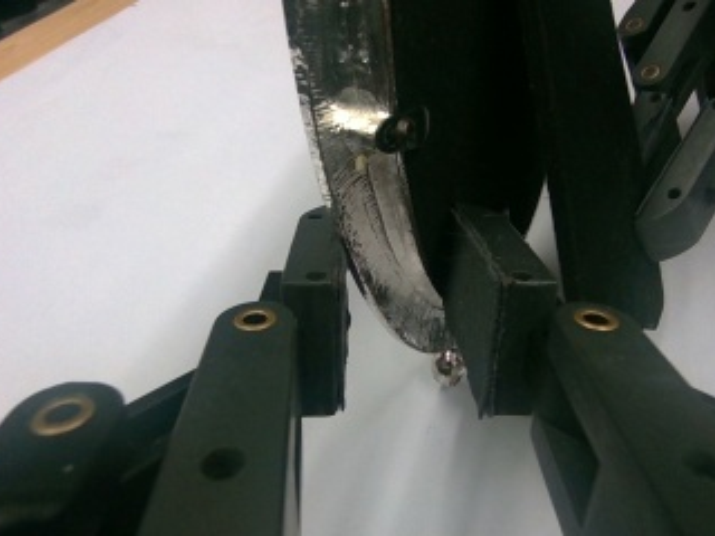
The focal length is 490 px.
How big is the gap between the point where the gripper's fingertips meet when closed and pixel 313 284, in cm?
3.3

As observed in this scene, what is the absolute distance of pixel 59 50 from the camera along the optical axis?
0.333 m

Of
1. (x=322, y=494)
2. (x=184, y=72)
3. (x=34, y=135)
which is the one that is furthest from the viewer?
(x=184, y=72)

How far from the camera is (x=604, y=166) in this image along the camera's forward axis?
12.1 cm

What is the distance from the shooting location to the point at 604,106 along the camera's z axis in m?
0.119

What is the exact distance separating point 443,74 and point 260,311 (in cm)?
5.6

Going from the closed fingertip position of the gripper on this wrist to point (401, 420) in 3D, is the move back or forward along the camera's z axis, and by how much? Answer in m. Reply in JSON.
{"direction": "forward", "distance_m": 0.039}

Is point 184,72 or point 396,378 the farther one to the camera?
point 184,72

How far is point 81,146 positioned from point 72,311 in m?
0.113

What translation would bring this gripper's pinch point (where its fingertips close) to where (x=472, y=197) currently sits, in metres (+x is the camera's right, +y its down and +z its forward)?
(0.019, -0.011, 0.001)

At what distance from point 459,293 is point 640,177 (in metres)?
0.073

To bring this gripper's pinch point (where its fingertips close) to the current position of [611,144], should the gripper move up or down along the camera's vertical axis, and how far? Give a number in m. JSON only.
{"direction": "up", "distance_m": 0.027}

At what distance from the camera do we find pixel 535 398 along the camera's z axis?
0.082 metres

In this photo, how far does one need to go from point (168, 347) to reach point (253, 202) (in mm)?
77

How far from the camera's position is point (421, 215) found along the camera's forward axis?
0.322ft

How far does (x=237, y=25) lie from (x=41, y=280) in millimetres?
236

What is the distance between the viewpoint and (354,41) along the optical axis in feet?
0.254

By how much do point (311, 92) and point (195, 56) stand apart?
0.276 meters

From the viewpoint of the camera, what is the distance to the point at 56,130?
0.264 m

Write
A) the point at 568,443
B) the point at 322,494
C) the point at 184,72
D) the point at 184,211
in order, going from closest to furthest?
1. the point at 568,443
2. the point at 322,494
3. the point at 184,211
4. the point at 184,72

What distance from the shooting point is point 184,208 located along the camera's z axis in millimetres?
215

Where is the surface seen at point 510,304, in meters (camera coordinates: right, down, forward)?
(0.025, 0.006, 0.078)

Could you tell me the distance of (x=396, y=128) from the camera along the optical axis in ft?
0.283

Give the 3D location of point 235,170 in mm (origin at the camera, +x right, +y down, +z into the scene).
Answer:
(-57, -46, 231)

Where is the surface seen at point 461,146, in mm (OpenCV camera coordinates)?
(22, -26, 102)

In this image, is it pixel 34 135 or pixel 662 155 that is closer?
pixel 662 155

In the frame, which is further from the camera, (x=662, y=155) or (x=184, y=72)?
(x=184, y=72)
